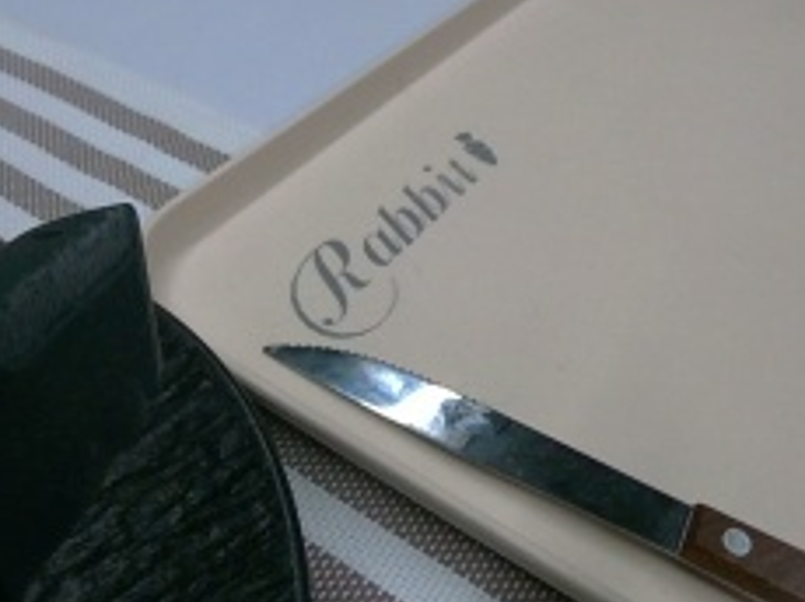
The blade at <425, 407> — depth? Tell me briefly.
=> 0.184 m or so.
What would the blade at <425, 407> measure tip to tip? Tell me briefly.
=> 0.100 m, roughly.
The tray at <572, 215> is how far from the camera? Tell me briefly.
=> Close to 0.244 m.
